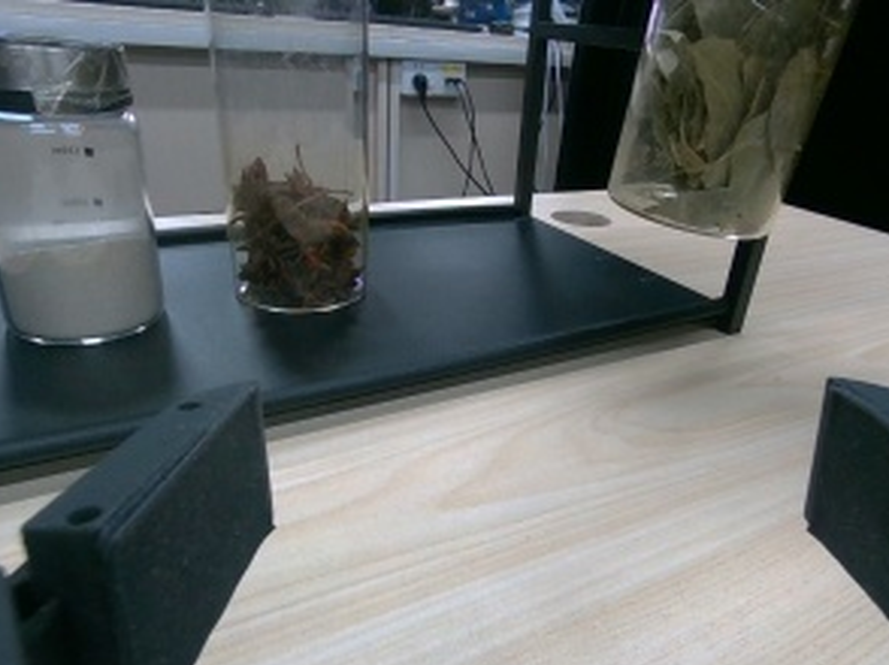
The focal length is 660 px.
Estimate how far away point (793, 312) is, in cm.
37.9
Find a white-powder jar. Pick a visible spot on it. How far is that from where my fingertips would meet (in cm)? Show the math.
Where the fingertips would meet: at (542, 406), depth ~ 11.4 cm
White-powder jar: at (58, 188), depth ~ 22.8 cm
Ahead = object depth - fingertip depth = 22.8 - 11.4 = 11.4 cm
Right of the fingertips ~ -15.9 cm
Down from the fingertips ~ -6.9 cm
Total distance = sqrt(ahead**2 + right**2 + down**2) = sqrt(11.4**2 + (-15.9)**2 + (-6.9)**2) = 20.7 cm
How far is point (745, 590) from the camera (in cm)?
18.0
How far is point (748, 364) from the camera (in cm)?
31.1
